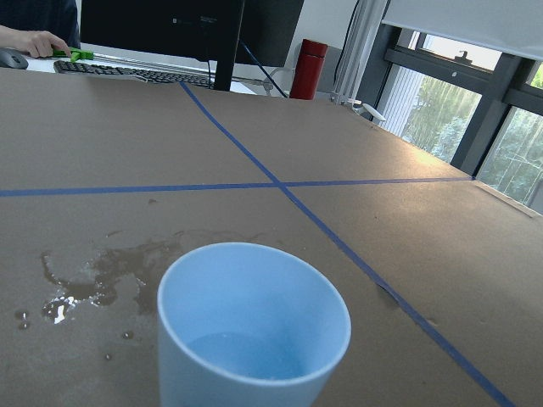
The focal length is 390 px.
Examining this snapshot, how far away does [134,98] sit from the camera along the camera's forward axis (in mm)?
622

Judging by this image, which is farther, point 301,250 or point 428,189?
point 428,189

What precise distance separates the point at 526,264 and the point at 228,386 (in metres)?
0.42

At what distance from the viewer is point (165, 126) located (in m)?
0.55

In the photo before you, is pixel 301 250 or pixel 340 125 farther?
pixel 340 125

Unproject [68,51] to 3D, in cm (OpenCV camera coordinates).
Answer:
(-58.7, -43.5, 112.5)

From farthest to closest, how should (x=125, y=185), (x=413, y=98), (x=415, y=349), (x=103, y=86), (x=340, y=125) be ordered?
(x=413, y=98), (x=340, y=125), (x=103, y=86), (x=125, y=185), (x=415, y=349)

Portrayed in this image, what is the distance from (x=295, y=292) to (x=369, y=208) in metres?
0.30

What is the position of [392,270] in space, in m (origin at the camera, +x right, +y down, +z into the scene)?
(0.110, 0.063, 0.358)

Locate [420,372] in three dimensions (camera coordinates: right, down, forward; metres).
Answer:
(0.098, 0.112, 0.257)

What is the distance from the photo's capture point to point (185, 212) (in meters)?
0.36

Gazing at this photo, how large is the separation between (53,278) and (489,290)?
0.37 m

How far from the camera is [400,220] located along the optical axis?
0.45 meters

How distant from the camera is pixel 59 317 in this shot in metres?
0.23

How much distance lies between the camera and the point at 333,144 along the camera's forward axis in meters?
0.65

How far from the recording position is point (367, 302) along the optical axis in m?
0.31

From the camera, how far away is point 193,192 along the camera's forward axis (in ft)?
1.31

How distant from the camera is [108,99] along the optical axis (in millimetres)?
589

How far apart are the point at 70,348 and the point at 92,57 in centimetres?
118.4

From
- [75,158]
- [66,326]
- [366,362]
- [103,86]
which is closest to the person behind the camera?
[66,326]

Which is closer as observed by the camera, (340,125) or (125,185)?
(125,185)

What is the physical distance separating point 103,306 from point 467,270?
33.3 centimetres

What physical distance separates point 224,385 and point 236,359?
0.07m
